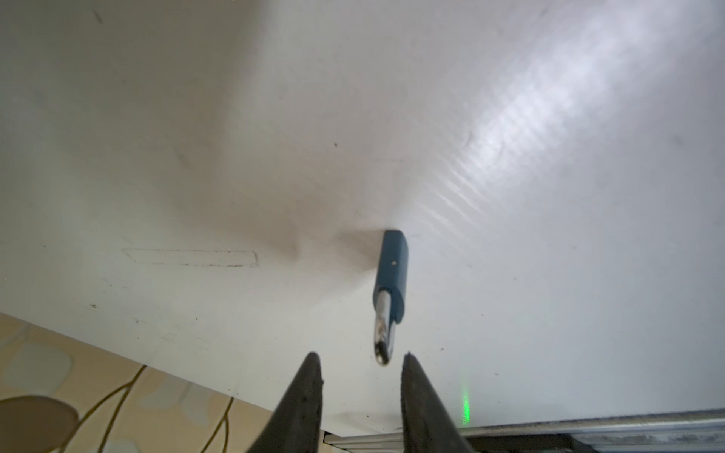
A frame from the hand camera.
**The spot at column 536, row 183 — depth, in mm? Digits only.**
76

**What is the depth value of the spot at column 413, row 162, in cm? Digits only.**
7.9

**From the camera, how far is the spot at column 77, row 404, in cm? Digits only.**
33.6

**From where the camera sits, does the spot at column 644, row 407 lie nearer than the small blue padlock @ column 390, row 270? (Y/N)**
N

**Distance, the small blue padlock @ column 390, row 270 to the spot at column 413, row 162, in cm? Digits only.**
3.4

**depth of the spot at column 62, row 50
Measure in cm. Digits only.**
7.6

